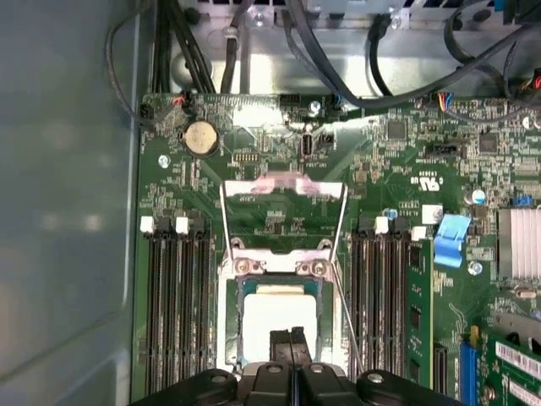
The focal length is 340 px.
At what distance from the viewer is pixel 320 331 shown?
0.202 m

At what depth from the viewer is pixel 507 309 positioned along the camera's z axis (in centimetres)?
20.4

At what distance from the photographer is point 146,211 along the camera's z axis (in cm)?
21.0

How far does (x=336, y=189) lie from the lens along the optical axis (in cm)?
20.7

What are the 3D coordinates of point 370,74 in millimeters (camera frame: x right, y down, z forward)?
(69, -89, 226)

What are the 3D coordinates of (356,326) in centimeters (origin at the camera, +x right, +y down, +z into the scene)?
(5.3, 7.3, 20.2)

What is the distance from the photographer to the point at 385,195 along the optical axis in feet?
0.685

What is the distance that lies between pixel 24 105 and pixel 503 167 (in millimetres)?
252

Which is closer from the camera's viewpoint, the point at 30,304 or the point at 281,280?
the point at 30,304

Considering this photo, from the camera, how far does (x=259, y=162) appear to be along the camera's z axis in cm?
21.1

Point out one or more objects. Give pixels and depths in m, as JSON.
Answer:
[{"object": "cpu cover", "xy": [283, 187], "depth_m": 0.209}]

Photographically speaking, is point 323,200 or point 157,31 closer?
point 323,200

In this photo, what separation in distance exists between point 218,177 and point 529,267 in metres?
0.192

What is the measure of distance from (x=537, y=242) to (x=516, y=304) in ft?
0.136

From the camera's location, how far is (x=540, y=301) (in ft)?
0.670

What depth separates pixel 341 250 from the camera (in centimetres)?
20.7

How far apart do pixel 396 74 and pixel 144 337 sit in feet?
0.772

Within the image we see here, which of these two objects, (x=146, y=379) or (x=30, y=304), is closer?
(x=30, y=304)
